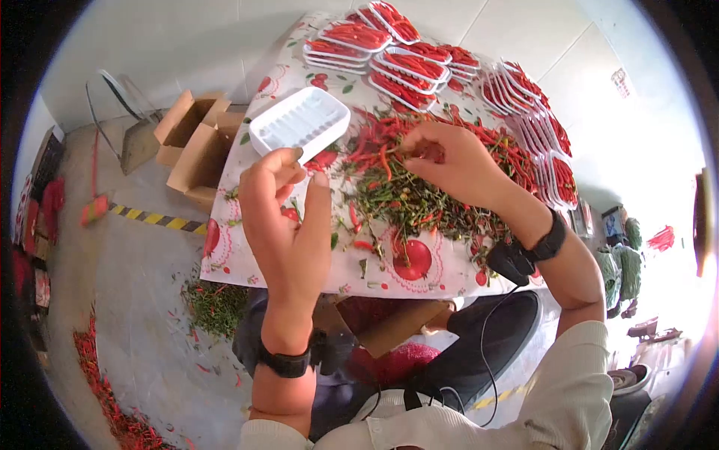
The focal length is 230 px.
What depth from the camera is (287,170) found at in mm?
188

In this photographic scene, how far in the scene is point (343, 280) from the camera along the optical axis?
0.927 ft

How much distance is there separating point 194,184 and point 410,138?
2.209 ft

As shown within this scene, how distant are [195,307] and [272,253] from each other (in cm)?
73.5

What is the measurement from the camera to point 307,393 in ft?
0.742

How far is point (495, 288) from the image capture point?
33.4 cm

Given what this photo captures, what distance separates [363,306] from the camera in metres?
0.700

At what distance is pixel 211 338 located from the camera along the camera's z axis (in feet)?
1.961

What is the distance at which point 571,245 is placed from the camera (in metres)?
0.169

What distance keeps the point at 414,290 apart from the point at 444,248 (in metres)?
0.081

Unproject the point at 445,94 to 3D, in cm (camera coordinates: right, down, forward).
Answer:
(19.9, -30.6, 43.9)

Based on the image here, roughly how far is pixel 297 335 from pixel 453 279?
0.790 ft

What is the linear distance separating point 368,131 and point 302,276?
261mm

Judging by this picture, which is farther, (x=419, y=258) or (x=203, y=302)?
(x=203, y=302)

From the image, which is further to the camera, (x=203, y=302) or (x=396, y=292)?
(x=203, y=302)

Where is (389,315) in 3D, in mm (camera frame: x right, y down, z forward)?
(91, 267, 648)

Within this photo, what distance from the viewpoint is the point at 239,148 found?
0.298 metres

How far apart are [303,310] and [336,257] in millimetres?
120

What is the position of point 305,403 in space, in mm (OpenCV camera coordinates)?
(-71, 231, 228)

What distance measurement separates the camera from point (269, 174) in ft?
0.513
